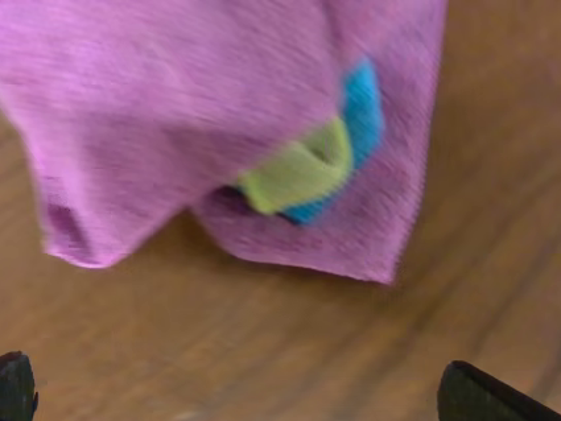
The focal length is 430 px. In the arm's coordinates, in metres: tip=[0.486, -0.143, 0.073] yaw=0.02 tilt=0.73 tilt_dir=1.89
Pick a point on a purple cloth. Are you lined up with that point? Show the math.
Purple cloth: pixel (153, 91)
Where the gripper would land, going straight down: (284, 375)
Error right in the picture ≈ -0.028 m
Error up in the picture ≈ 0.088 m
Picture right, in the arm's axes = (cos(yaw), sin(yaw)) = (cos(0.02), sin(0.02)) = (1.000, 0.020)
Picture up, in the arm's axes = (-sin(yaw), cos(yaw)) = (-0.020, 1.000)
Move = error right * picture right + error up * picture up = -0.028 * (1.000, 0.020) + 0.088 * (-0.020, 1.000) = (-0.030, 0.087) m
New position = tip + move = (0.486, -0.143) + (-0.030, 0.087) = (0.456, -0.056) m
Length of the move = sqrt((-0.030)^2 + 0.087^2) = 0.092 m
Lined up (within 0.02 m)? 0.092 >= 0.02, so no
